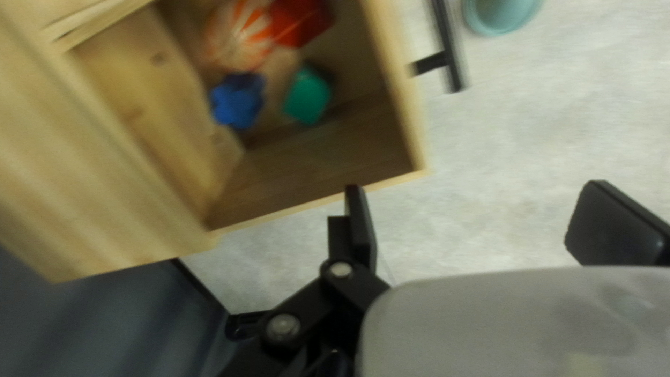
Question: Is the green block near (306, 96) thinner than 45 mm across? (Y/N)
Answer: Y

Question: For the green block near (306, 96) to reach the open drawer near (404, 98), which depth direction relative to the camera is needed: farther or closer?
Answer: closer

